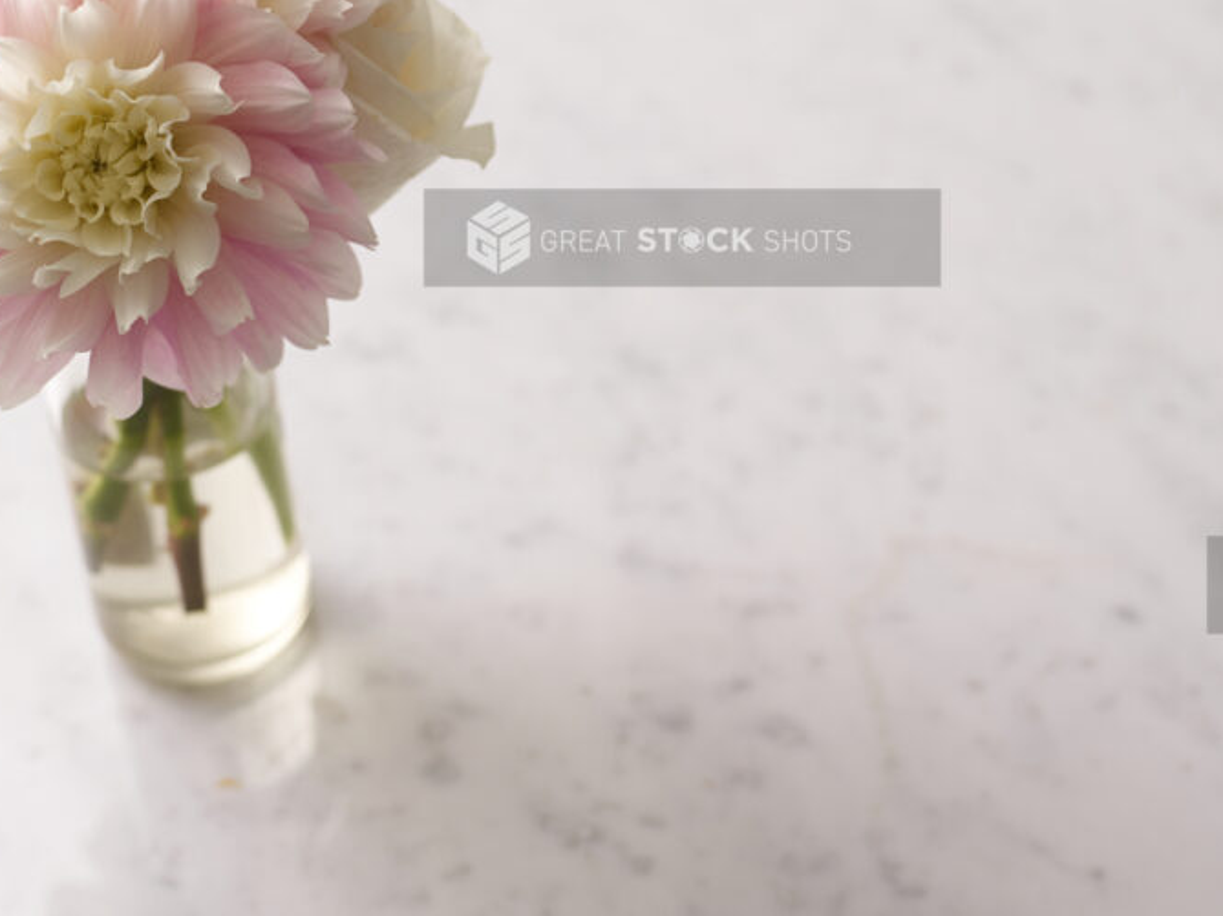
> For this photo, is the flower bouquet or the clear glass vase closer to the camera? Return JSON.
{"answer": "flower bouquet"}
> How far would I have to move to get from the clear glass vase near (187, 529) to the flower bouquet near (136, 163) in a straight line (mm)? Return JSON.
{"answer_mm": 138}
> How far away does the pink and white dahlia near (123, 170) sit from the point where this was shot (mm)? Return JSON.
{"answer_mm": 588}
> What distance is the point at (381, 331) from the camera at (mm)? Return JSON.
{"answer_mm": 826}
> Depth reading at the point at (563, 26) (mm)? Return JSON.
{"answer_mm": 921}
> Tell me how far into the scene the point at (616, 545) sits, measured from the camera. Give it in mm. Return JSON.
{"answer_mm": 771}
